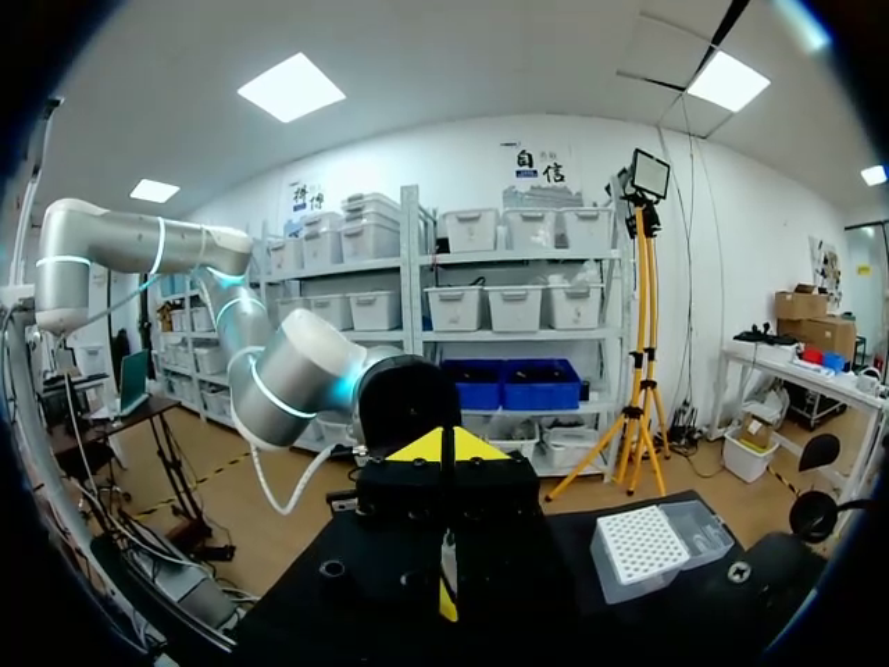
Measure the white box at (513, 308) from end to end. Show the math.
Real size ≈ 24.9 cm
Edge pixels: (491, 308), (541, 308)
Apparent size = 541 - 491 = 50 px
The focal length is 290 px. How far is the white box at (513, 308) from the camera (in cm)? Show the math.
Distance = focal length × real size / apparent size = 290 × 24.9 / 50 = 144.4 cm
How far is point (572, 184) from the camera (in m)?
1.85
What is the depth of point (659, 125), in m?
1.60
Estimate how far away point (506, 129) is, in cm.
190.7
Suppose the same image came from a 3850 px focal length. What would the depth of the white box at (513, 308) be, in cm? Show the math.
Distance = focal length × real size / apparent size = 3850 × 24.9 / 50 = 1917.3 cm
